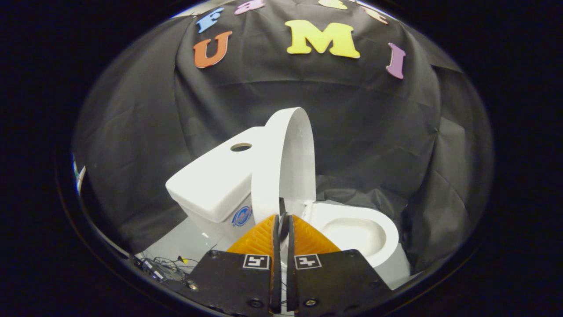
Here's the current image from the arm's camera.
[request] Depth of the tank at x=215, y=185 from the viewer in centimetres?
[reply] 16.5cm
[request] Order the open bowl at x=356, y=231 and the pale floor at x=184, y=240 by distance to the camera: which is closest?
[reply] the open bowl
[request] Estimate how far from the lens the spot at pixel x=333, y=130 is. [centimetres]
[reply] 85.2cm
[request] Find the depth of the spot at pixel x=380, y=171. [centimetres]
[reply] 93.9cm
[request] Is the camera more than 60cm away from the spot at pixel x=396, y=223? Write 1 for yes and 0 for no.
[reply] 1
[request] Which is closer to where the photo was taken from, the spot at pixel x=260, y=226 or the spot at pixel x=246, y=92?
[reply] the spot at pixel x=260, y=226
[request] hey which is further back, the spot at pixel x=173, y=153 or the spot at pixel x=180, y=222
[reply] the spot at pixel x=173, y=153
